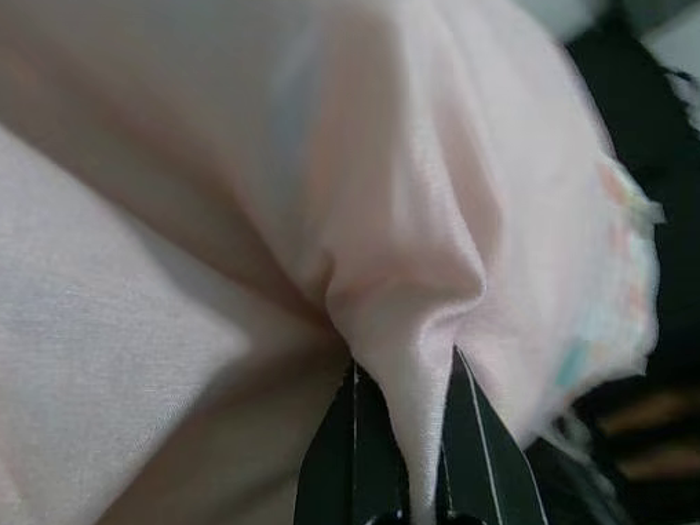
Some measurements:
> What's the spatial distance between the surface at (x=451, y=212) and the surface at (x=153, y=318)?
around 5 cm
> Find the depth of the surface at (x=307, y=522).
around 7 cm
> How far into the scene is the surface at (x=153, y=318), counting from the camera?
around 8 cm
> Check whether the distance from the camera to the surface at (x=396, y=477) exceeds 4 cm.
yes
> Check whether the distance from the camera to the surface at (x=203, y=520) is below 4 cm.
no
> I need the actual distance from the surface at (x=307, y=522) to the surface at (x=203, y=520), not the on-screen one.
around 2 cm
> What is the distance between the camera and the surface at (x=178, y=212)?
around 9 cm
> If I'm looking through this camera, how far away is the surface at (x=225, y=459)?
around 9 cm
